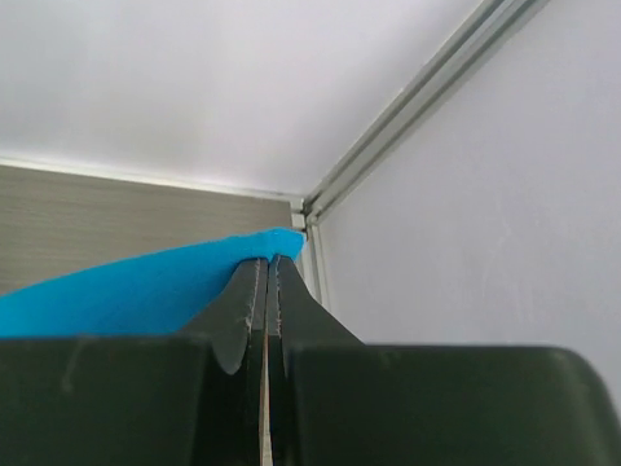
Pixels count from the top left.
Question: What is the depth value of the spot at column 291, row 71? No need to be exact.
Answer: roughly 517 millimeters

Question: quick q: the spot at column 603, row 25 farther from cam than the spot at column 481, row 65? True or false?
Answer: false

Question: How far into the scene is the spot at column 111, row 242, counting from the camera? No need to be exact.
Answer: roughly 579 millimeters

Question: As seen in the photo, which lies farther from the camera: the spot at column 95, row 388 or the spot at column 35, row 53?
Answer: the spot at column 35, row 53

